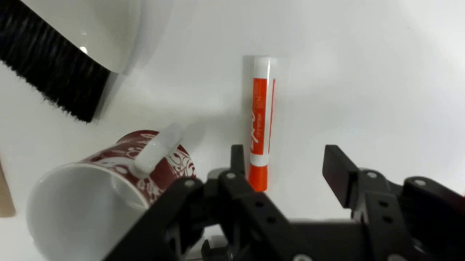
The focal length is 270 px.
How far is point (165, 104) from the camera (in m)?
0.240
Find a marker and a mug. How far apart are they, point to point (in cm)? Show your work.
Marker: pixel (261, 115), depth ≈ 22.0 cm
Mug: pixel (97, 188), depth ≈ 23.5 cm
Offset across the image ≈ 15.6 cm
Depth offset = 23.5 − 22.0 = 1.5 cm
Total distance = √(offset across the image² + depth offset²) = √(15.6² + 1.5²) = 15.7 cm
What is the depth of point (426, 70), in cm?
20.8
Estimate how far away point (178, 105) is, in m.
0.239
